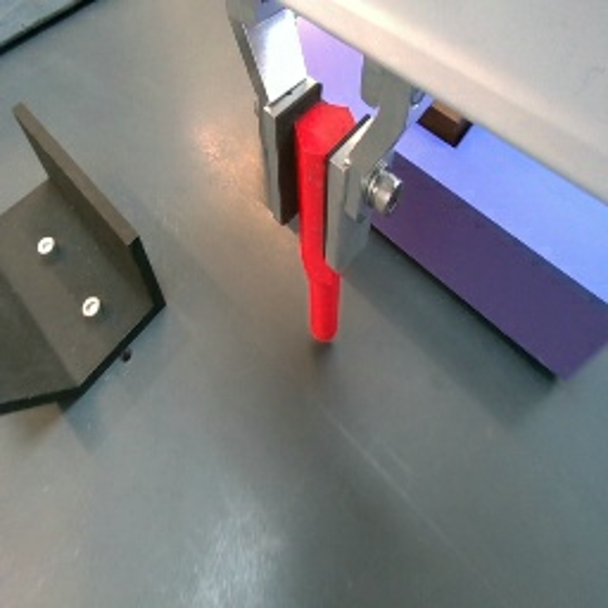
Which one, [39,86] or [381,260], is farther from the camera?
[39,86]

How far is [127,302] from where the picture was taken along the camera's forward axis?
215mm

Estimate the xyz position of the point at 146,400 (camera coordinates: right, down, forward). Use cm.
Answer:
(-8.1, 3.9, 19.7)

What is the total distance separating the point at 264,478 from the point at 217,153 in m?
0.18

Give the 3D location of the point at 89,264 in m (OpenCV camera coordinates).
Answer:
(-0.128, -0.018, 0.225)

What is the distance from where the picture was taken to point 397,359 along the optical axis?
0.682 feet

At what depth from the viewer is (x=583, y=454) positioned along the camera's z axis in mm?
187

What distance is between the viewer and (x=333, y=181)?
0.394ft

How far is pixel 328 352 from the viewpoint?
0.21 metres

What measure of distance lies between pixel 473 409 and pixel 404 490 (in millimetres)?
52

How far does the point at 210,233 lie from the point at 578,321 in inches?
8.14

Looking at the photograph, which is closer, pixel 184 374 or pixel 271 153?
pixel 271 153

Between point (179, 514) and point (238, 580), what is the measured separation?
36 millimetres

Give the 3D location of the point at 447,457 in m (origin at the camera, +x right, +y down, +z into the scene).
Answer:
(0.076, 0.058, 0.186)

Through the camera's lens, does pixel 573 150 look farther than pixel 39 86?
No

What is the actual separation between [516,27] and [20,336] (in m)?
0.23

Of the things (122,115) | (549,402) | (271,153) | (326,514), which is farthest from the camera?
(122,115)

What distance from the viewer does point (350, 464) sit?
0.18m

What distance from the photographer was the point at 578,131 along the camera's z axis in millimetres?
56

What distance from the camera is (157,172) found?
0.27 m

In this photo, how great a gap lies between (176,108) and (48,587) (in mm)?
250

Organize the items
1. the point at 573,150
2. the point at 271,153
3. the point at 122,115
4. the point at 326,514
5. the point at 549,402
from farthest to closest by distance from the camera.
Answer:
the point at 122,115 > the point at 549,402 > the point at 326,514 > the point at 271,153 > the point at 573,150

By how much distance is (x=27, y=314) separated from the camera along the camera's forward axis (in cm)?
20.8
